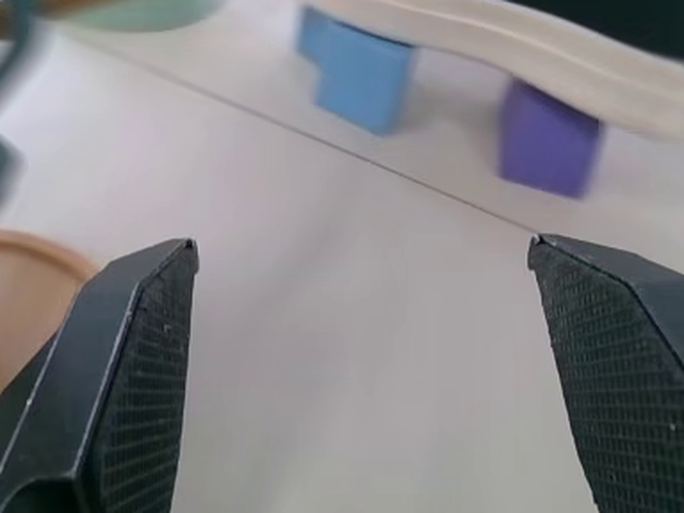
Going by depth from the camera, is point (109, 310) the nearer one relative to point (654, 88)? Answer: yes
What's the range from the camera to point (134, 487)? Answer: around 6.8 centimeters
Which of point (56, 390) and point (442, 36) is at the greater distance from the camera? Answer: point (442, 36)
